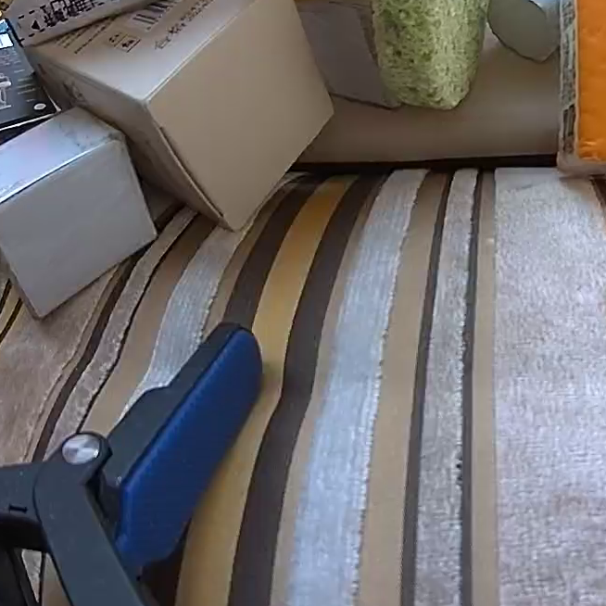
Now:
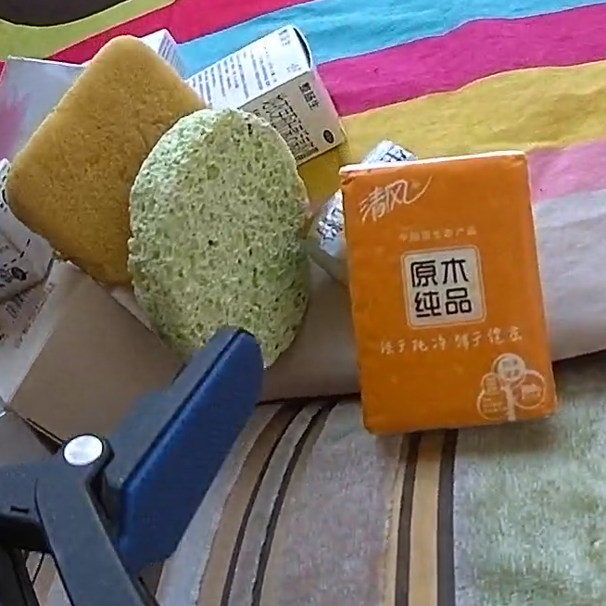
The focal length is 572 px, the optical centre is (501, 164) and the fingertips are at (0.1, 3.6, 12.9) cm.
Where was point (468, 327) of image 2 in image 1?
out of view
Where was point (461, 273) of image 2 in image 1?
out of view
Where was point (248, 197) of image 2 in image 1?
out of view
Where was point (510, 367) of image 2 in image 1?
out of view
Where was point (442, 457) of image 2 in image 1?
out of view
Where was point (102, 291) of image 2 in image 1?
out of view
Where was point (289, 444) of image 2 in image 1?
[463, 193]
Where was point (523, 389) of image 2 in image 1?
out of view
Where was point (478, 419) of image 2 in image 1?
out of view
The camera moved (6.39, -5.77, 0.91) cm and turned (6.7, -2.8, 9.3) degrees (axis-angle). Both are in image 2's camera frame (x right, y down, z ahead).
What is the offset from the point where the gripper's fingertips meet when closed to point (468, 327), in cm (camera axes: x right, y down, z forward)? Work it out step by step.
In image 1: out of view, so can't triangulate
Depth ≈ 14.3 cm
Right of the camera = (x − centre x) × depth / focal length = (468 − 501) × 14.3 / 572 = -0.8 cm
Down from the camera = (y − centre y) × depth / focal length = (327 − 164) × 14.3 / 572 = 4.1 cm
Offset = (right, down, depth) − fingertips = (-0.8, 4.1, 14.3) − (0.1, 3.6, 12.9) = (-0.9, 0.5, 1.4) cm
Between the fingers? maybe
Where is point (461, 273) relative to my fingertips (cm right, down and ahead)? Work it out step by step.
In image 1: out of view, so can't triangulate
Depth ≈ 14.7 cm
Right of the camera = (x − centre x) × depth / focal length = (461 − 501) × 14.7 / 572 = -1.0 cm
Down from the camera = (y − centre y) × depth / focal length = (273 − 164) × 14.7 / 572 = 2.8 cm
Offset = (right, down, depth) − fingertips = (-1.0, 2.8, 14.7) − (0.1, 3.6, 12.9) = (-1.1, -0.8, 1.8) cm
Between the fingers? no
